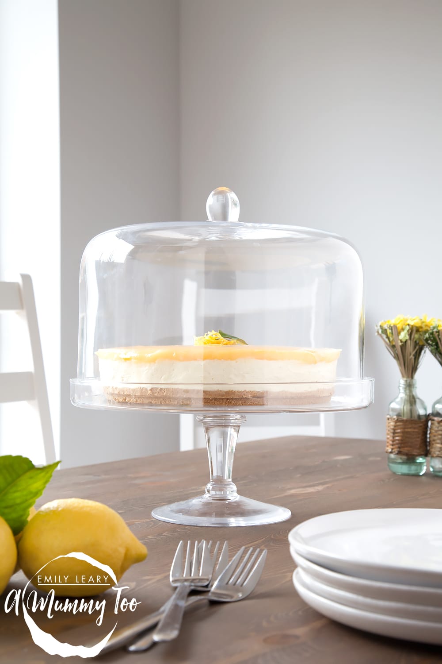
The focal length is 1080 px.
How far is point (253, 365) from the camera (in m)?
0.998
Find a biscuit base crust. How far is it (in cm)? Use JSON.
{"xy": [215, 396], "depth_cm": 98.3}
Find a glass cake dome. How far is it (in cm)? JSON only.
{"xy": [222, 333], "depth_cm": 108.9}
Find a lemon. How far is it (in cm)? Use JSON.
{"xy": [77, 538], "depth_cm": 71.1}
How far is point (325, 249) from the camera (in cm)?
114.6
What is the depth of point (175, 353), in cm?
101.5
